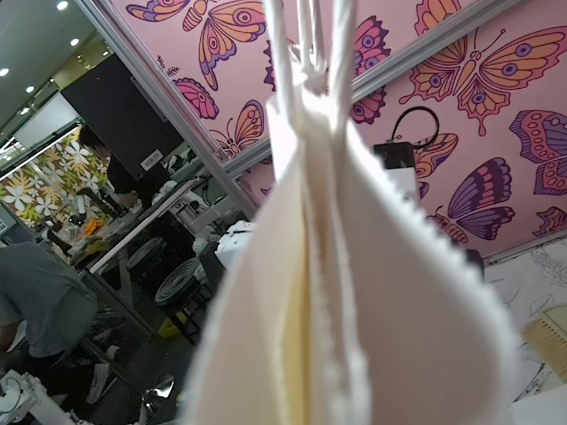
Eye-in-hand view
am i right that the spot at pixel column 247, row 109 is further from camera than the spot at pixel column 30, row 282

nope

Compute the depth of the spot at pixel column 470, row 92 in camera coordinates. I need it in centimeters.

The distance from the camera to the spot at pixel column 470, row 92 is 68.5cm.

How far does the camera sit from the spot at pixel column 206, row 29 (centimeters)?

From where the picture was taken, the spot at pixel column 206, row 29 is about 75.2cm away.

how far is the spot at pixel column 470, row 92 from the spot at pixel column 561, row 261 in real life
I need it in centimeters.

The distance from the spot at pixel column 561, row 261 to the spot at pixel column 470, row 92 is 30.3cm.

